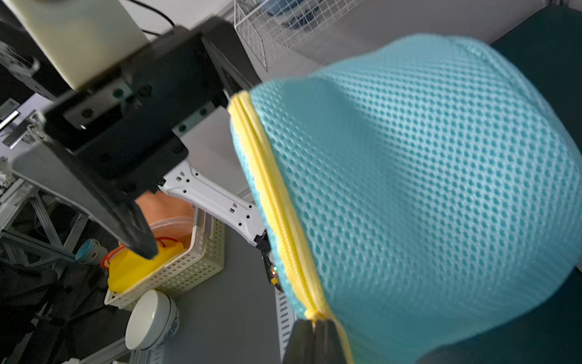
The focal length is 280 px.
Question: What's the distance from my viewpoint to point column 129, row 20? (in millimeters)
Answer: approx. 159 millimeters

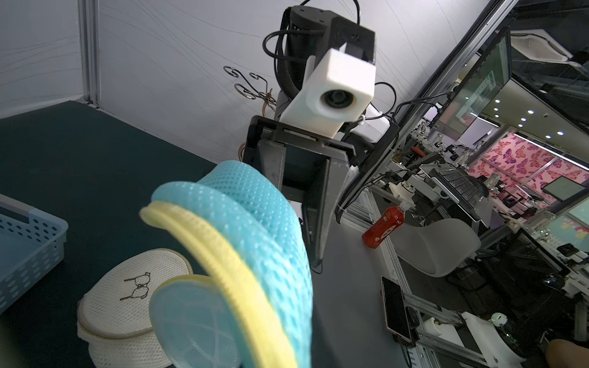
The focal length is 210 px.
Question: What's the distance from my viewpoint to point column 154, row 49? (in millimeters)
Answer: approx. 587 millimeters

